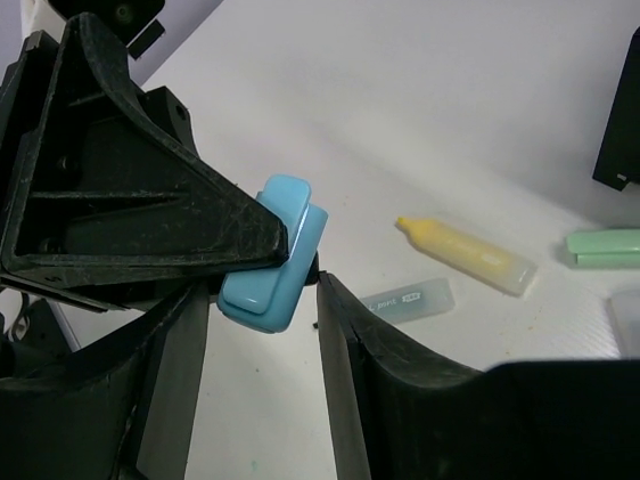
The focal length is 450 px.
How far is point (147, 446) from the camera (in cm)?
7.5
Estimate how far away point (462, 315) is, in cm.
30.4
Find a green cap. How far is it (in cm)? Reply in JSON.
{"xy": [602, 247], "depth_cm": 27.3}
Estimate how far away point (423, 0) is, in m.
0.453
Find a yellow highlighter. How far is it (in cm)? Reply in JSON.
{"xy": [476, 258], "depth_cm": 30.6}
